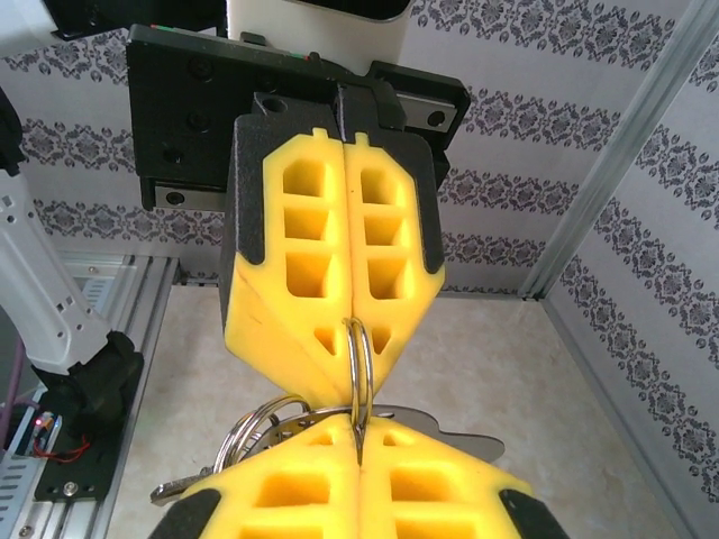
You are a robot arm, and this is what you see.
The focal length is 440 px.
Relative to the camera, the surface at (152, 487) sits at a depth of 0.503 m.
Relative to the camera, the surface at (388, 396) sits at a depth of 0.660 m.
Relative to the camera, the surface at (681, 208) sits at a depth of 0.654 m.
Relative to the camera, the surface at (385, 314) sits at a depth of 0.100 m.
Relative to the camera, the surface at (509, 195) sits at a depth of 0.798 m.
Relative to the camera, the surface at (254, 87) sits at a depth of 0.117 m.
